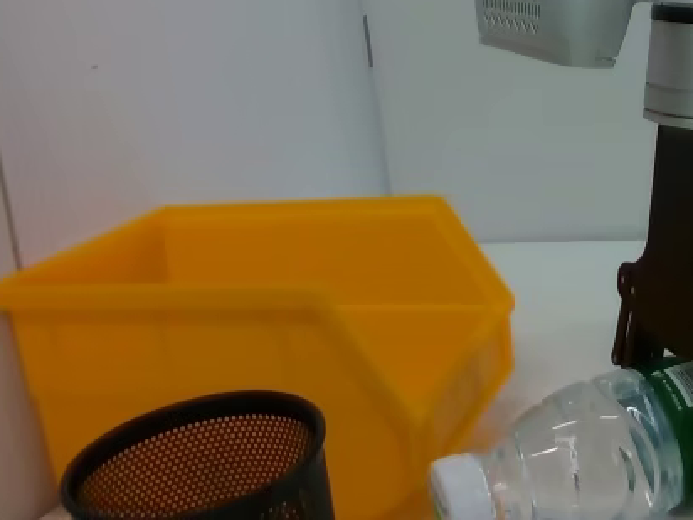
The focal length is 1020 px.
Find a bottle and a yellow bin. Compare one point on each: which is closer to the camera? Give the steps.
Bottle: at (609, 448), depth ≈ 41.6 cm
Yellow bin: at (365, 308), depth ≈ 55.7 cm
Depths: 41.6 < 55.7
Answer: bottle
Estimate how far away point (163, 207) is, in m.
0.60
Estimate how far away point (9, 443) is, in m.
0.50
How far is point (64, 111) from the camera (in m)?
0.54
